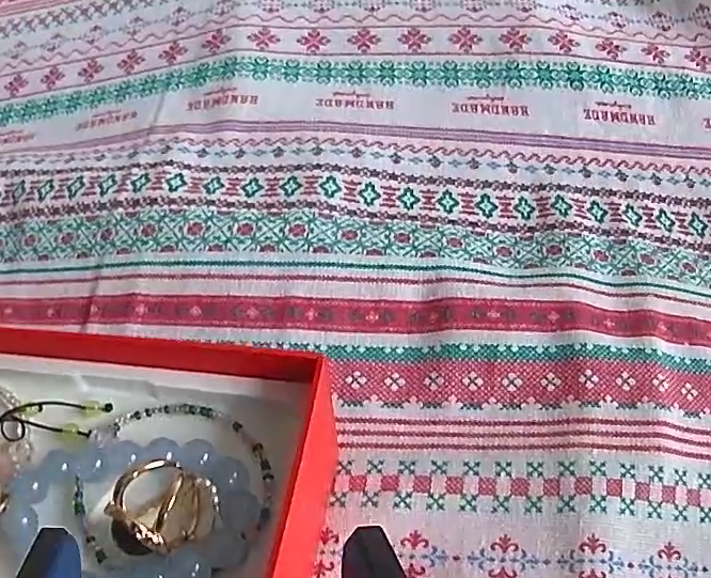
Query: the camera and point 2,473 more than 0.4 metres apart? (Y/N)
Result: N
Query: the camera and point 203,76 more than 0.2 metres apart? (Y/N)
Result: Y
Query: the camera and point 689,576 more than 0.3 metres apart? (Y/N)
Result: N
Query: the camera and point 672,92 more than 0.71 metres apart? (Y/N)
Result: N
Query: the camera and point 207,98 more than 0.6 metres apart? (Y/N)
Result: N
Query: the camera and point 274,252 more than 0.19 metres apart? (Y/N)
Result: Y
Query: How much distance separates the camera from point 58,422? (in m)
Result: 0.202
